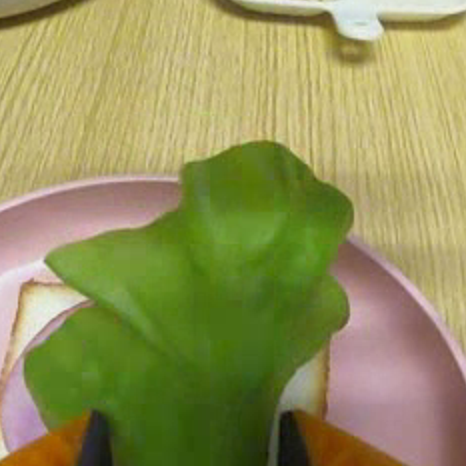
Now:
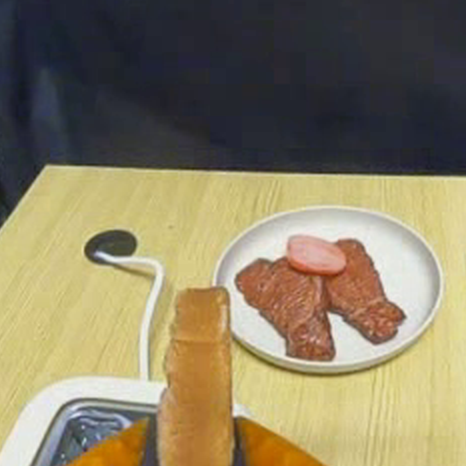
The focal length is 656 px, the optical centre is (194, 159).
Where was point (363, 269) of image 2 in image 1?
out of view
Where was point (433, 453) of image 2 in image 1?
[93, 138]
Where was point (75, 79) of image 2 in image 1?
out of view
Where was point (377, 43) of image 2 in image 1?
out of view
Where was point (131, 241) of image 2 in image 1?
out of view
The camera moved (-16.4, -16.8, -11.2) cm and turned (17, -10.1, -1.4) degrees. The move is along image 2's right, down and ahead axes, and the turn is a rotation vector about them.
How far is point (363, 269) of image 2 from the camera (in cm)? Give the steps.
Same point in image 1: out of view, so can't triangulate
Depth by eye ≈ 55.6 cm
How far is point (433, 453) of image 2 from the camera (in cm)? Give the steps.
Same point in image 1: (93, 138)
Lens distortion: too large to triangulate
Depth by eye ≈ 40.0 cm
